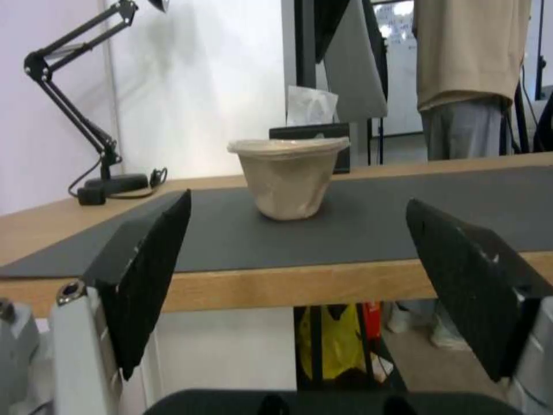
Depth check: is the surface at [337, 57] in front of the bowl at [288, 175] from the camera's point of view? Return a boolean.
false
